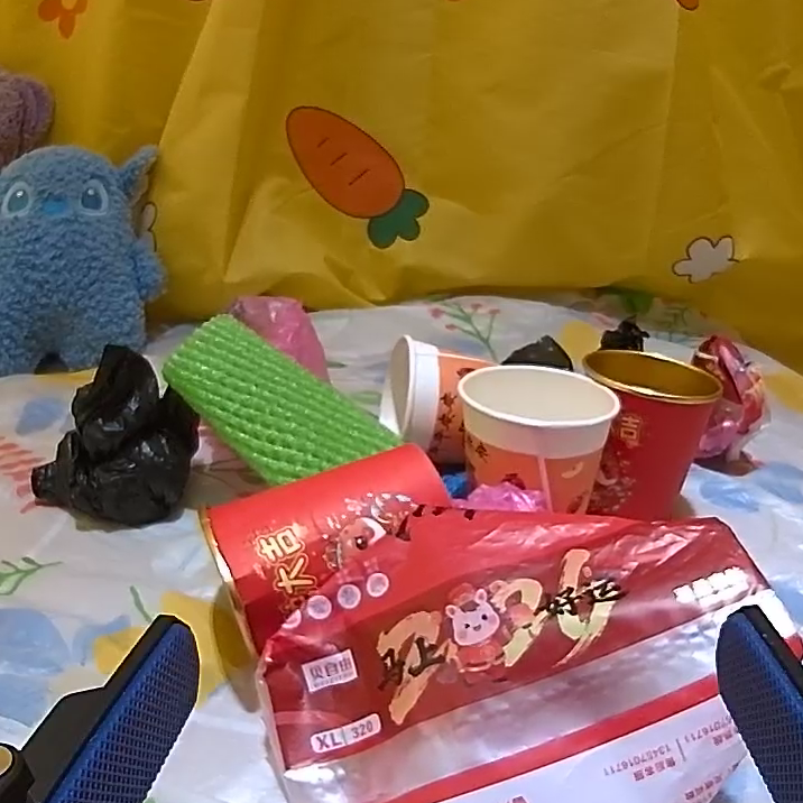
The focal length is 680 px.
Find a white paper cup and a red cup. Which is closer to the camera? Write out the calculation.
White paper cup: at (537, 424), depth ≈ 27.6 cm
Red cup: at (276, 545), depth ≈ 21.0 cm
Compare the depths: 21.0 < 27.6
Closer to the camera: red cup
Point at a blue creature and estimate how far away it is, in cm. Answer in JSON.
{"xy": [52, 277], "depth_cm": 45.9}
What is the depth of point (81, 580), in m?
0.27
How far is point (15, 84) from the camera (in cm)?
51.7
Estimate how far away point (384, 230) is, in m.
0.64
